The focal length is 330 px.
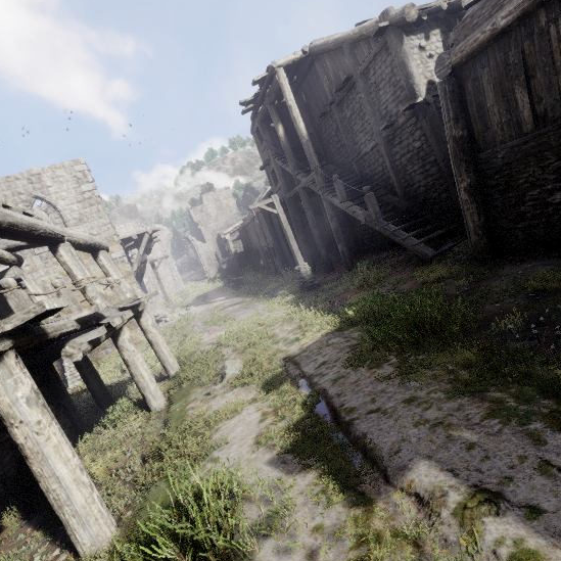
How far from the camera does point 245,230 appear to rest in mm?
34027

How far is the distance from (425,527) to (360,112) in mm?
15522

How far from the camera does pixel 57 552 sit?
4.18 metres

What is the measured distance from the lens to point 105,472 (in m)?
5.68

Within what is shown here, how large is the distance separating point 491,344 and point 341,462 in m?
2.88

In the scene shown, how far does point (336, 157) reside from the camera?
1756 centimetres

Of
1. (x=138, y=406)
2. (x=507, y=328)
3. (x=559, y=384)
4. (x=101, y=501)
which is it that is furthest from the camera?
(x=138, y=406)

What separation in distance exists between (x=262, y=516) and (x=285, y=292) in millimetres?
13831

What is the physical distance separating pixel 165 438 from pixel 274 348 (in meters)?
3.05

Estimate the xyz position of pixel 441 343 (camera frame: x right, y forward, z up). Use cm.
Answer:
(235, 483, -92)

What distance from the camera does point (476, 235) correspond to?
332 inches

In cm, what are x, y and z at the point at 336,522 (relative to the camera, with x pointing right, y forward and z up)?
(45, 270, -195)

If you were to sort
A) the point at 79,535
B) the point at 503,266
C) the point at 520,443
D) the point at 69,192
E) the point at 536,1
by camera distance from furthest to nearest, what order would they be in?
the point at 69,192
the point at 503,266
the point at 536,1
the point at 79,535
the point at 520,443

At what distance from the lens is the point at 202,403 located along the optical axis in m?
6.66

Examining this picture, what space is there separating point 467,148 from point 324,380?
6712 millimetres

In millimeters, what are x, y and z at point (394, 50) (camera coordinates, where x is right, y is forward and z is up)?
(4044, 11404, 8138)

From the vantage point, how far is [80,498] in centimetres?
382

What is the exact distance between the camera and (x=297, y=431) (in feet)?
13.0

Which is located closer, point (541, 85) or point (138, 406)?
point (541, 85)

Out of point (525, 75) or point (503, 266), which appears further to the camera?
point (503, 266)

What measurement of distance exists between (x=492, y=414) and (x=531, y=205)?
6097mm

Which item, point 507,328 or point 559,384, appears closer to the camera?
point 559,384

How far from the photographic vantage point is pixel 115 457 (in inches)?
232
